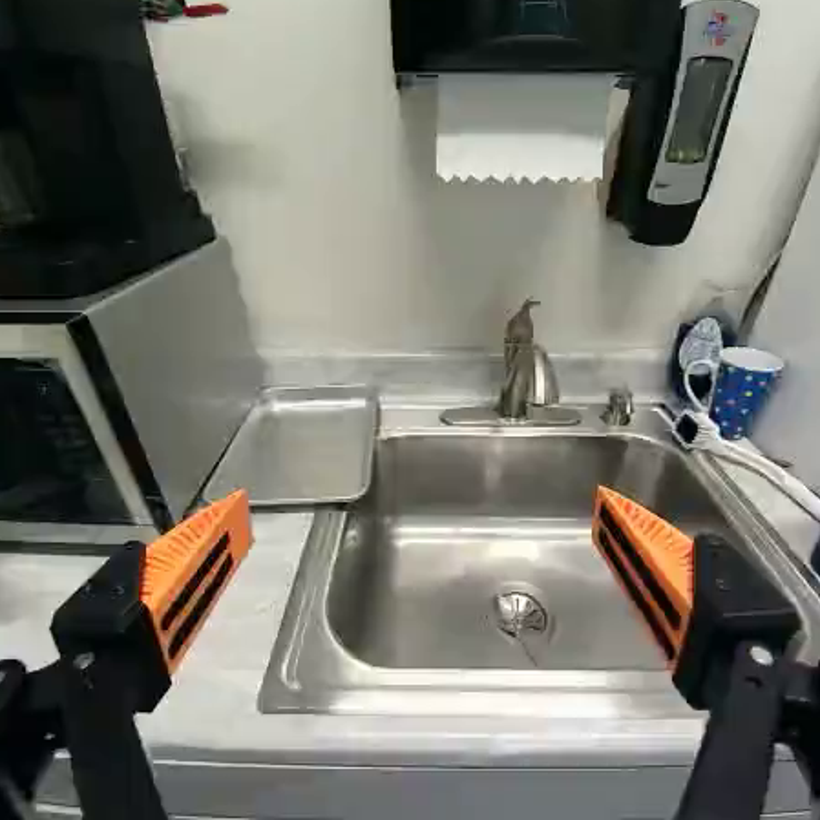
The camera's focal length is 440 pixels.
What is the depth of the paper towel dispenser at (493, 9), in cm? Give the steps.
Real size ≈ 28.8 cm
Edges: (391, 9), (678, 9)
Size in pixels = 678 - 391 = 287 px
Depth = focal length * real size / size in pixels = 440 * 28.8 / 287 = 44.2 cm
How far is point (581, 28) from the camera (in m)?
0.431
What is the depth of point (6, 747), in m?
0.093
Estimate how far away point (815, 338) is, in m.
0.623
